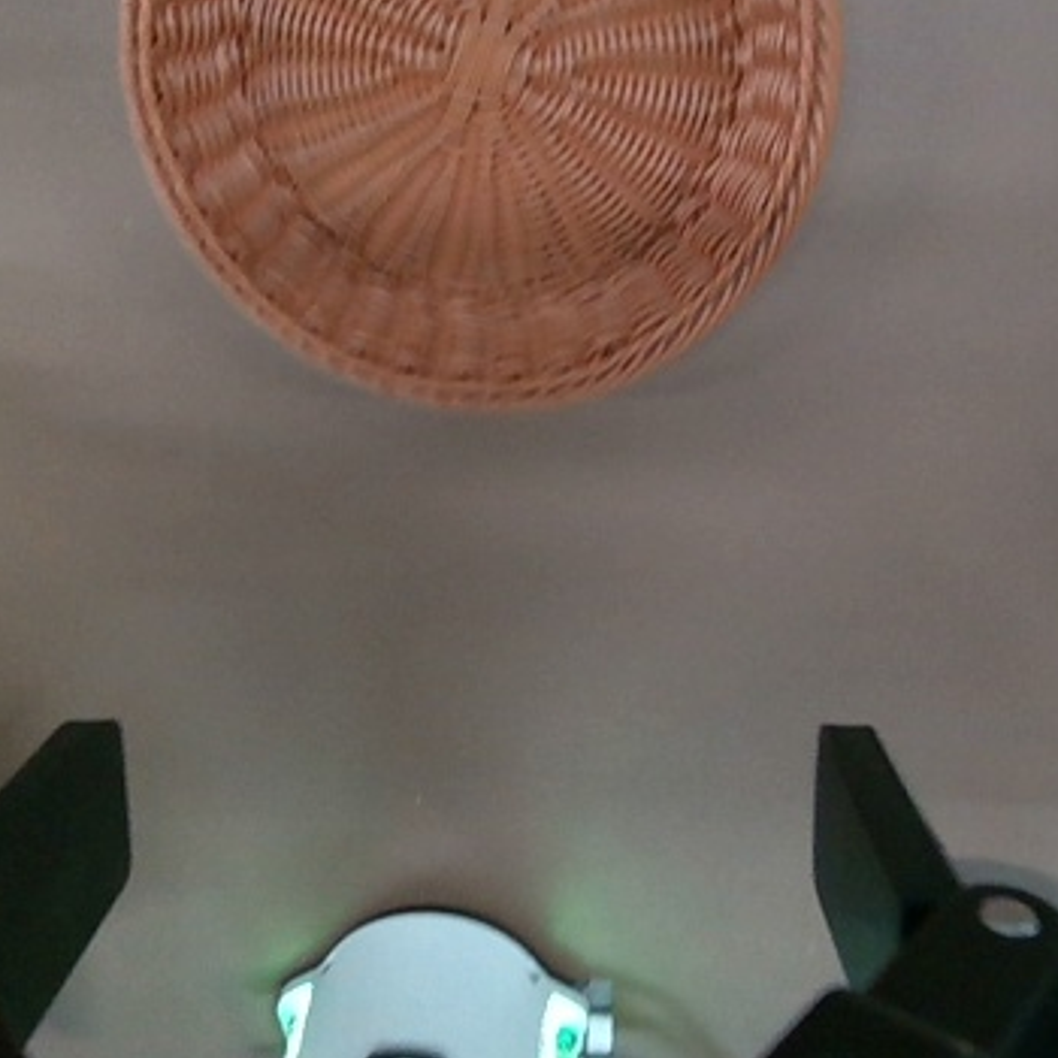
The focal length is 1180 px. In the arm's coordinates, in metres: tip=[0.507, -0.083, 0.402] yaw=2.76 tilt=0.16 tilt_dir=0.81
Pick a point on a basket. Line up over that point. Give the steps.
Basket: at (476, 80)
Where the gripper would land: (584, 218)
Offset right in the image ≈ -0.046 m
Offset up in the image ≈ 0.062 m
Image right, in the arm's axes = (cos(yaw), sin(yaw)) = (cos(2.76), sin(2.76)) = (-0.928, 0.372)
Image up, in the arm's axes = (-sin(yaw), cos(yaw)) = (-0.372, -0.928)
Move = offset right × image right + offset up × image up = -0.046 × (-0.928, 0.372) + 0.062 × (-0.372, -0.928) = (0.020, -0.075) m
Target = tip + move = (0.507, -0.083) + (0.020, -0.075) = (0.527, -0.158) m
Distance to move = √(0.020² + (-0.075)²) = 0.078 m
Lined up to begin with (within 0.02 m)? 0.078 ≥ 0.02, so no
